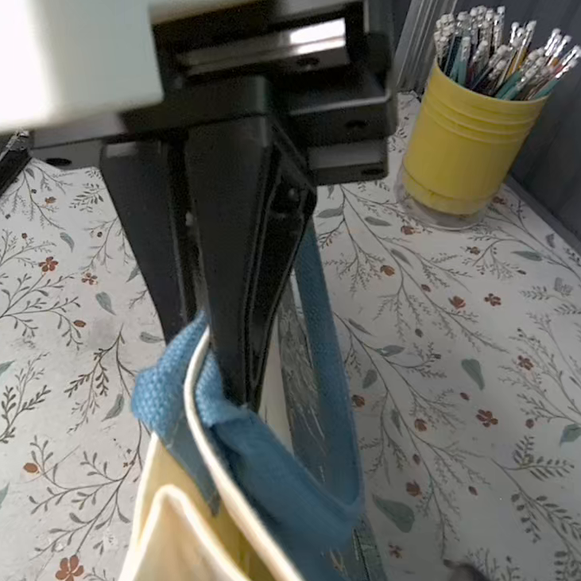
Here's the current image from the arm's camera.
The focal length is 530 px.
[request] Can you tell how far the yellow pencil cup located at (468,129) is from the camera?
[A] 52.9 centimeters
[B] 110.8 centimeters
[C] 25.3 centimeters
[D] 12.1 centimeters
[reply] [A] 52.9 centimeters
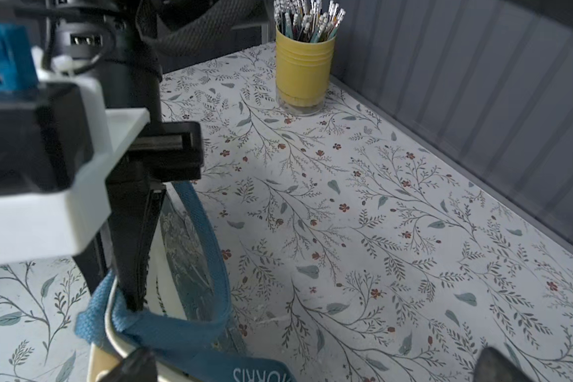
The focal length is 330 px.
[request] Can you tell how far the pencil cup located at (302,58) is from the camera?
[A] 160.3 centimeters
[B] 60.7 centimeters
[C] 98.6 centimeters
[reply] [B] 60.7 centimeters
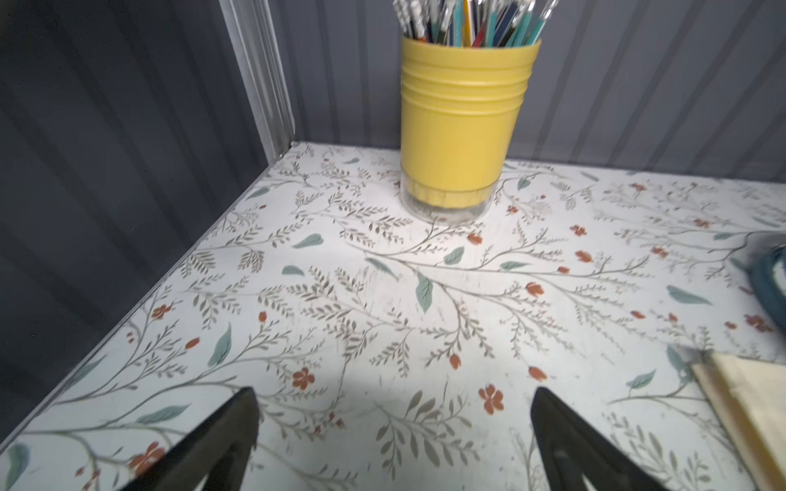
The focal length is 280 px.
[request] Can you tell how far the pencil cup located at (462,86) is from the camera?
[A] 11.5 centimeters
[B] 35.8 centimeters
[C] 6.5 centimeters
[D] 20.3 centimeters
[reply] [D] 20.3 centimeters
